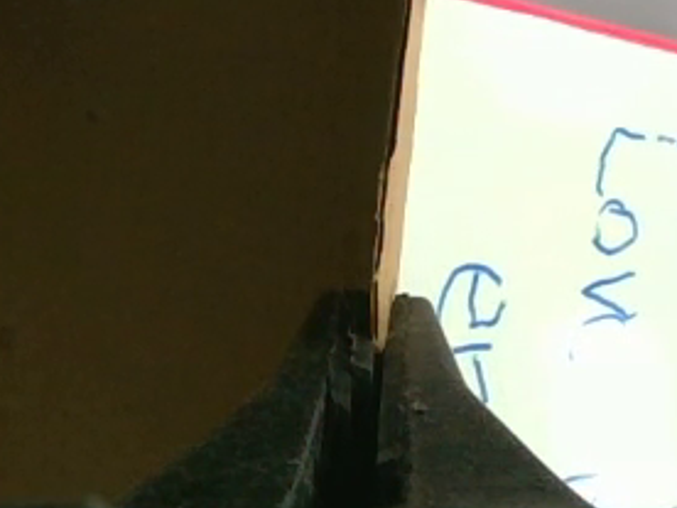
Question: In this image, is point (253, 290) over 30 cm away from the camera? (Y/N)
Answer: N

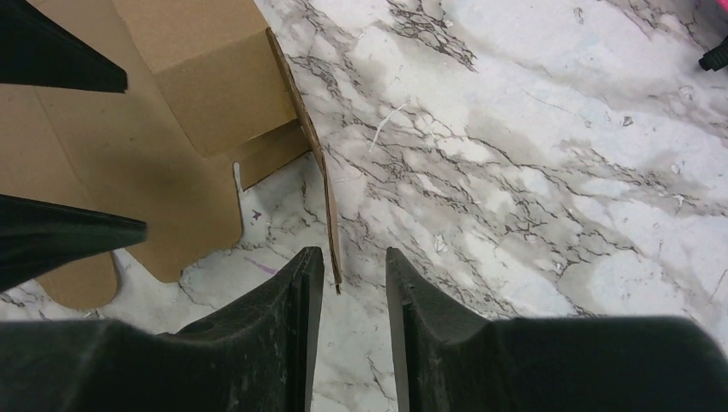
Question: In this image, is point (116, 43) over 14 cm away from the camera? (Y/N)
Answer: Y

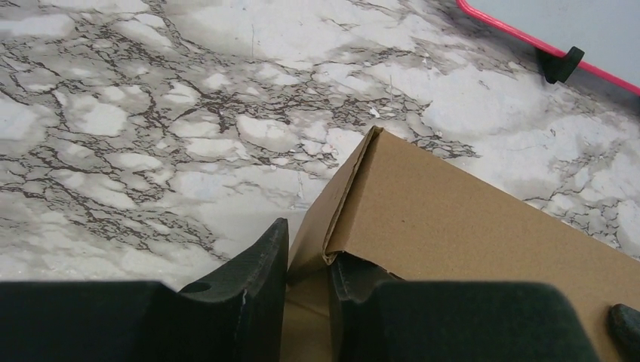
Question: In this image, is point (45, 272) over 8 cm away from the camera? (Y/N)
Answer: Y

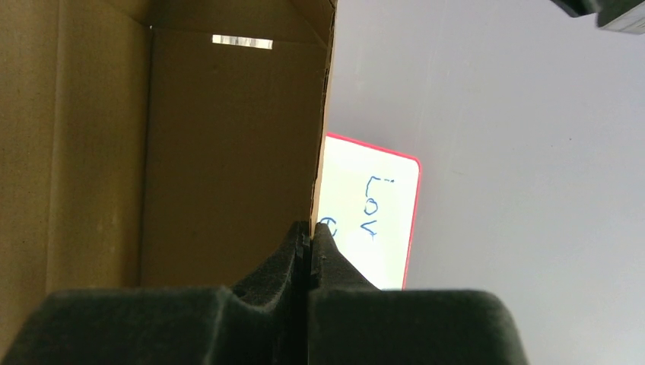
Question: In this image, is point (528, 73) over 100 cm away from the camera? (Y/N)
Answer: N

